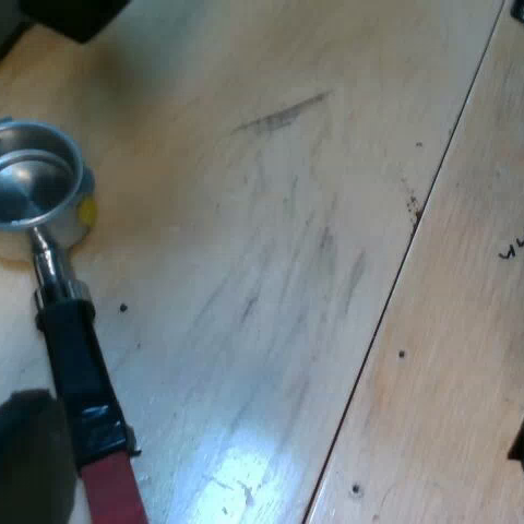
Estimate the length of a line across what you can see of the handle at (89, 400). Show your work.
True size ≈ 7.1 cm
Edge pixels: (62, 301), (105, 455)
Apparent size = √((105 - 62)² + (455 - 301)²) = 160 px
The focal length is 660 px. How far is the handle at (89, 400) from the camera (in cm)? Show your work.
Depth = focal length × true size / apparent size = 660 × 7.1 / 160 = 29.3 cm
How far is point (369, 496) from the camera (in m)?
0.305
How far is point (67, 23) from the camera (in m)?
0.186
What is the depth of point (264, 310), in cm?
33.3
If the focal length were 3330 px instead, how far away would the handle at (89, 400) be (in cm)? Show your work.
Depth = focal length × true size / apparent size = 3330 × 7.1 / 160 = 147.8 cm
